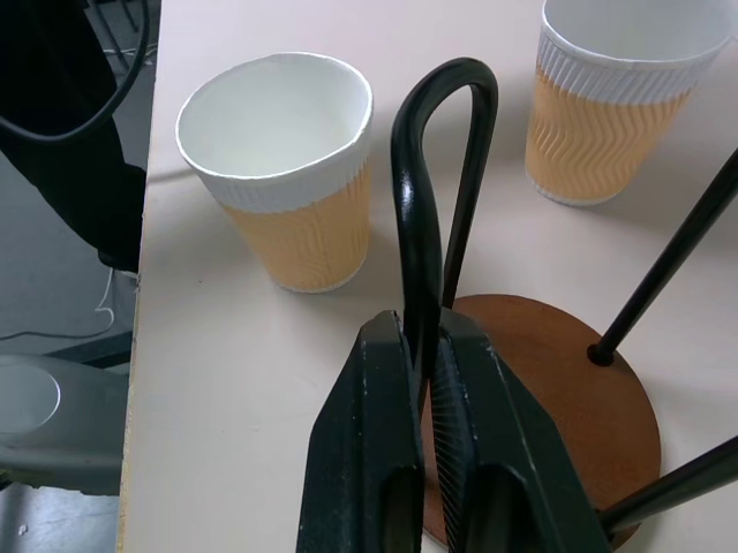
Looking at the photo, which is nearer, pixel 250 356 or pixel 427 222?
pixel 427 222

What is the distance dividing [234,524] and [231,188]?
0.425ft

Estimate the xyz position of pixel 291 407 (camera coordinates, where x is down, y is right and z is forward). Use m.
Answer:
(0.058, -0.032, 0.201)

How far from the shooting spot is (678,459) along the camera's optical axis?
171mm

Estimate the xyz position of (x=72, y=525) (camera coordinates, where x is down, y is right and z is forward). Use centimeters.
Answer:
(49.9, -58.2, 90.4)

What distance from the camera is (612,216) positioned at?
0.792 ft

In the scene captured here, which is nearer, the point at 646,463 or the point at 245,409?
the point at 646,463

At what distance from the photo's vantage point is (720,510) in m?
0.162

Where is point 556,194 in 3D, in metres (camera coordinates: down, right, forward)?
(-0.045, 0.104, 0.244)

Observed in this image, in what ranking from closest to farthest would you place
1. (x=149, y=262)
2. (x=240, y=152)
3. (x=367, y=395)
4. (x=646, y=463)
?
(x=367, y=395), (x=646, y=463), (x=240, y=152), (x=149, y=262)

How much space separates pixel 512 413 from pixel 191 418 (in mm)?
174

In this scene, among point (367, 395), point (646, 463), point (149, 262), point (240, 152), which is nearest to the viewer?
point (367, 395)

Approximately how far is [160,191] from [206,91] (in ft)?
0.383

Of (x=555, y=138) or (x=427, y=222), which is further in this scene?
(x=555, y=138)

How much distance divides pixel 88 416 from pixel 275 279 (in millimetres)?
232

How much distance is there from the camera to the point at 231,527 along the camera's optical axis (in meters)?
0.176

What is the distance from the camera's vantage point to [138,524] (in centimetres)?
17.9

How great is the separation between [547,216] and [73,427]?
1.181ft

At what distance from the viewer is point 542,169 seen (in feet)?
0.781

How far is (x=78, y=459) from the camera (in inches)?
13.57

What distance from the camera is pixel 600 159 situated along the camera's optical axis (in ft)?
0.702

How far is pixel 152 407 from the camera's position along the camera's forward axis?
20.6 cm

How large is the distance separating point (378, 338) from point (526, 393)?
0.082 ft
